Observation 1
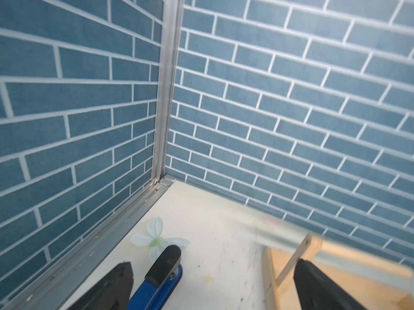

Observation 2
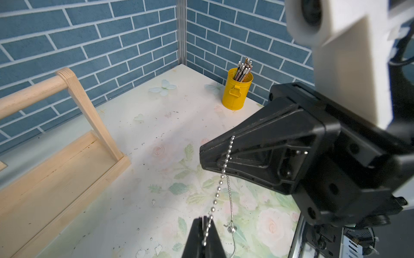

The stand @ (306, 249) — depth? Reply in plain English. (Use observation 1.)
The depth is 222mm.
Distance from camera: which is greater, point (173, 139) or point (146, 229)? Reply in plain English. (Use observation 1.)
Looks like point (173, 139).
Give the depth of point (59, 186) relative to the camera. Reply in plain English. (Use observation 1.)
Somewhere near 305mm.
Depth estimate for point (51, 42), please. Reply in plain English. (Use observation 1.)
The depth is 244mm.
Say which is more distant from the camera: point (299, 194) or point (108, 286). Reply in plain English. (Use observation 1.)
Point (299, 194) is further away.
